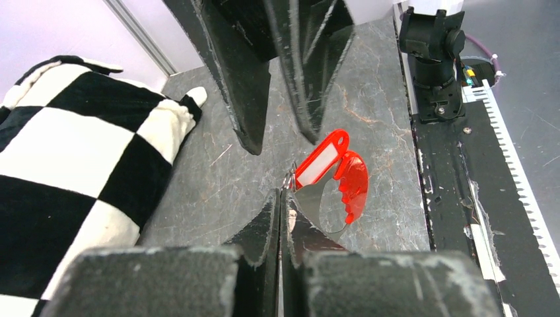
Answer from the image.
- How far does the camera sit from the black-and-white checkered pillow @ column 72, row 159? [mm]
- 475mm.
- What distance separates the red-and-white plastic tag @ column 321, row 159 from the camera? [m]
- 0.170m.
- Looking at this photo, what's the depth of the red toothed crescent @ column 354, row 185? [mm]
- 212mm.
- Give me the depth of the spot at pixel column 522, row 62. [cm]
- 48.9cm.
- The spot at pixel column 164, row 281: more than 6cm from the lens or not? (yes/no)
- No.
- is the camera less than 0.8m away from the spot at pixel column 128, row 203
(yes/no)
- Yes.
